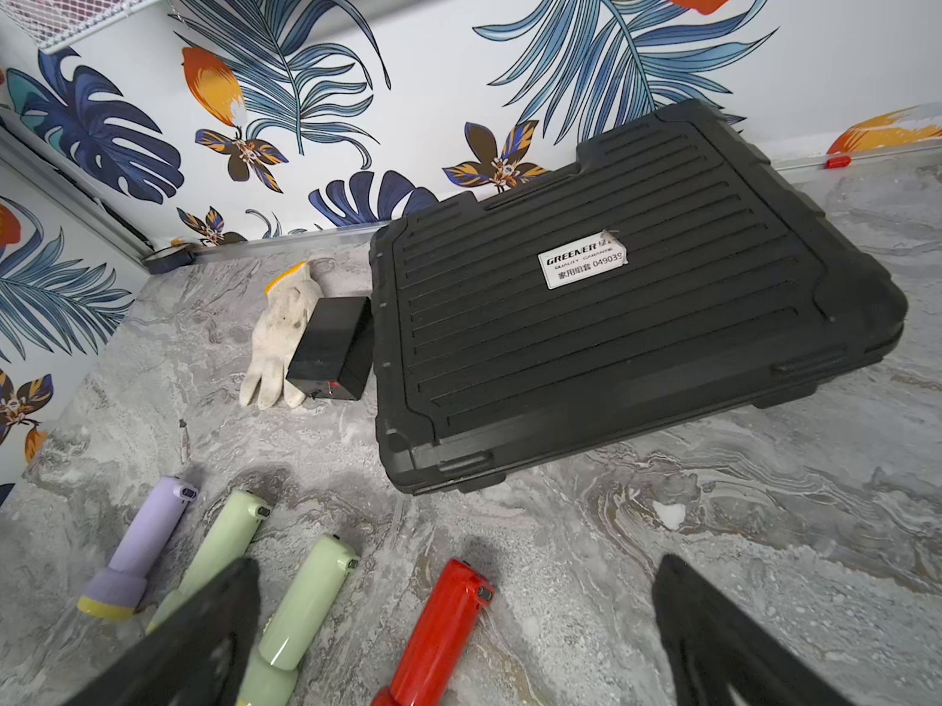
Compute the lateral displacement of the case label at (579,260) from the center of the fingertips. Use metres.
right: 0.097
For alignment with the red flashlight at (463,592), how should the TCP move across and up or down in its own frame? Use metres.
right: 0.001, down: 0.179
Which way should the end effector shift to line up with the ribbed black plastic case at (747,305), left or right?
right
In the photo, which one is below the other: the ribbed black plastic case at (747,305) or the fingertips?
the fingertips
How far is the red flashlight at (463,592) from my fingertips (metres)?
0.215
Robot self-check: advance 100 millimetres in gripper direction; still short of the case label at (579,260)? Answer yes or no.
yes
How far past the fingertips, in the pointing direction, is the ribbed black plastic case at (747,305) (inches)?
7.6
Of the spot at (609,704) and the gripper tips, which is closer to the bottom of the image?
the spot at (609,704)
